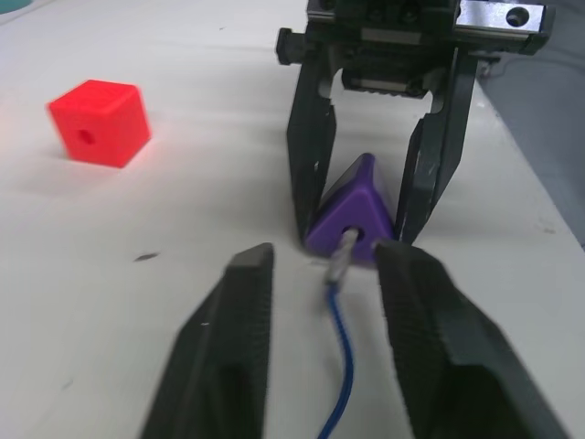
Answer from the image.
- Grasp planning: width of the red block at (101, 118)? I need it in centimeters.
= 3.8
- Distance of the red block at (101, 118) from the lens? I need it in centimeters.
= 15.0
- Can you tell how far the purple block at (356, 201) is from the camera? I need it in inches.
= 4.8
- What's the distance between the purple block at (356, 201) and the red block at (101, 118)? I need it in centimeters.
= 11.1
